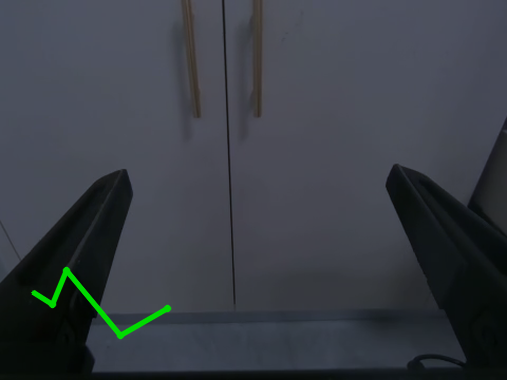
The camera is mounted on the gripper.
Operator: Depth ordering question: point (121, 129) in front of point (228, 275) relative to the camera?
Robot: yes
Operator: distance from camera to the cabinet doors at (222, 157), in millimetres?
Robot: 497 millimetres
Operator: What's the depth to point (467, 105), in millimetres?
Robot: 476 millimetres
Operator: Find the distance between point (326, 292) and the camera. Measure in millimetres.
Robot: 677 millimetres
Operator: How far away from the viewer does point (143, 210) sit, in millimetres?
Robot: 543 millimetres
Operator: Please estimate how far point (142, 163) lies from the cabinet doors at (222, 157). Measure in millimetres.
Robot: 117 millimetres
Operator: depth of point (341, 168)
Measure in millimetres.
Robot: 518 millimetres
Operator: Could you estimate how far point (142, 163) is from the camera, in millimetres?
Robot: 495 millimetres
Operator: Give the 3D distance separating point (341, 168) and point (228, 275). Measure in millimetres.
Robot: 285 millimetres
